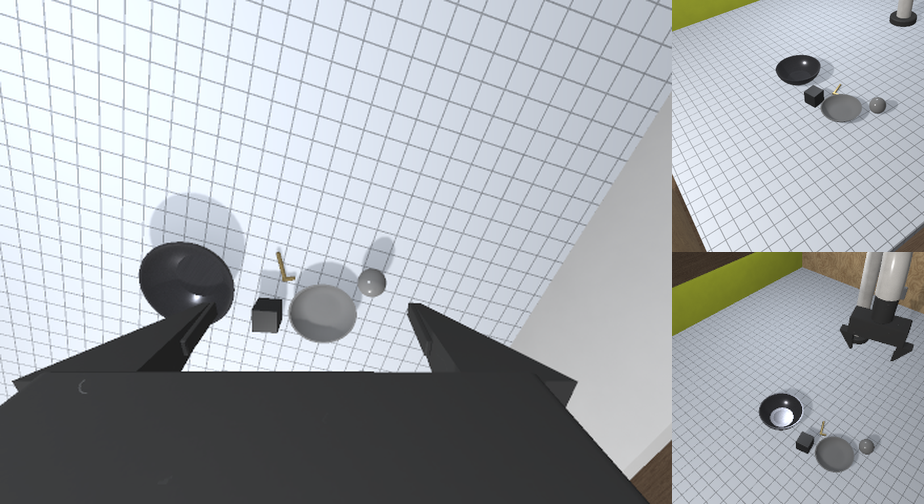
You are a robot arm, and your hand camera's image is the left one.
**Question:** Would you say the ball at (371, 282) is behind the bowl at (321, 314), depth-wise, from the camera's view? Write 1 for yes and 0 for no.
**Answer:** 0

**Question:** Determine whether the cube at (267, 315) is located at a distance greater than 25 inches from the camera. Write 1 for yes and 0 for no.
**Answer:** 0

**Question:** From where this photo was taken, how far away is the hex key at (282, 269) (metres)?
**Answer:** 0.377 metres

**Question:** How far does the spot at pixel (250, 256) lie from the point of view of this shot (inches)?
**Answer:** 14.9 inches

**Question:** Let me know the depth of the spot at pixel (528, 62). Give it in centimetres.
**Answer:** 29.3 centimetres

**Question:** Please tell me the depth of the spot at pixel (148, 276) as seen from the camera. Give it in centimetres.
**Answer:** 35.8 centimetres

